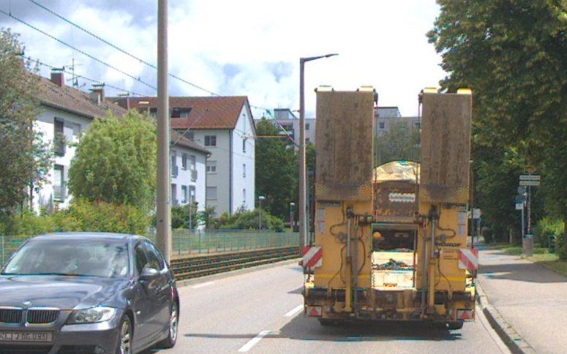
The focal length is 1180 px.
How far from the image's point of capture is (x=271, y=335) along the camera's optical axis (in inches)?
651

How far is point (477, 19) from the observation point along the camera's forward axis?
142ft

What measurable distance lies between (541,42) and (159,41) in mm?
17104

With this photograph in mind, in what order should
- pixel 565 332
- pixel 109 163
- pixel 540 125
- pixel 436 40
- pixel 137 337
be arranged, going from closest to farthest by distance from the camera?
pixel 137 337 → pixel 565 332 → pixel 540 125 → pixel 436 40 → pixel 109 163

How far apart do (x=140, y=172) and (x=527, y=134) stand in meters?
28.3

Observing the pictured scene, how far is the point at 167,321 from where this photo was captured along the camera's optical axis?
14.6 meters

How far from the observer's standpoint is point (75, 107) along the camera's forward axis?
7898 cm

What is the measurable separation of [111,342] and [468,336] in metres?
6.31

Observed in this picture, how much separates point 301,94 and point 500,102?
18.1m

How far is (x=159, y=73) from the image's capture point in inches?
1216

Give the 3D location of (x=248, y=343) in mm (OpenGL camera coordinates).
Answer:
(-459, -2058, -15364)

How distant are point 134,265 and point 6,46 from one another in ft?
102

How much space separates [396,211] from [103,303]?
626 inches

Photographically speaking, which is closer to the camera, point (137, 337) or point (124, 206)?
point (137, 337)

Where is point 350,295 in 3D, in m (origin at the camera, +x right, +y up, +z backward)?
(0.94, -1.60, -16.63)

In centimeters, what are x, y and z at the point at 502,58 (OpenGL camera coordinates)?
(805, 415, -4318)

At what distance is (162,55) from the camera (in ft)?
101

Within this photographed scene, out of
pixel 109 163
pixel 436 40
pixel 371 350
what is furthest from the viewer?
pixel 109 163

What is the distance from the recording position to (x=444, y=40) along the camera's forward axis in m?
47.5

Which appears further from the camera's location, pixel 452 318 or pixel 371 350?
pixel 452 318

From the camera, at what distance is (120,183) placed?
70083 millimetres

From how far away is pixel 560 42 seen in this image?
148 ft
